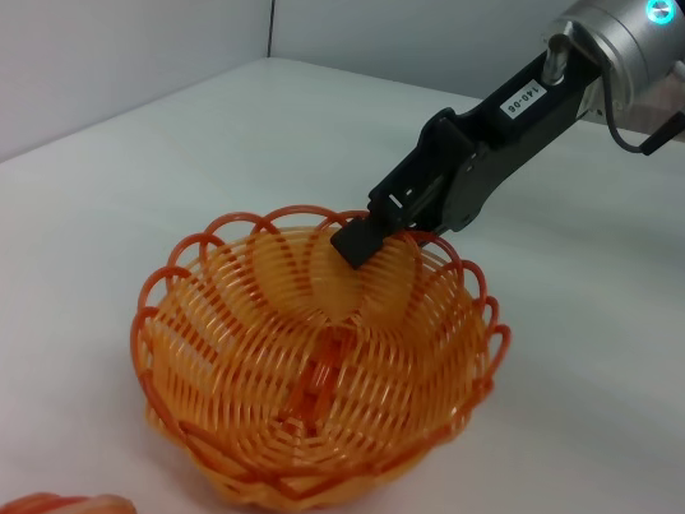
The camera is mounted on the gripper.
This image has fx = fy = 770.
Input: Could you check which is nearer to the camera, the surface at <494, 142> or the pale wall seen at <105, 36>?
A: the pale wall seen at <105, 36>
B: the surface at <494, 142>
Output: B
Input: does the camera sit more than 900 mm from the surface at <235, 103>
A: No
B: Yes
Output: A
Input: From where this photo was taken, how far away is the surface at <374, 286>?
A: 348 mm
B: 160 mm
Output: A
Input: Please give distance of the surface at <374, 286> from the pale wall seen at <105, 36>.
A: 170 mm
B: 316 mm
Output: B
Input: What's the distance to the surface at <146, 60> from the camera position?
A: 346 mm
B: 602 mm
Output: B
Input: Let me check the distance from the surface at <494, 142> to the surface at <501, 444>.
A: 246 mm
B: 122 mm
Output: B
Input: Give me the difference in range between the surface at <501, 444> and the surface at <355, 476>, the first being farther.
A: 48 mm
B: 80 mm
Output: B
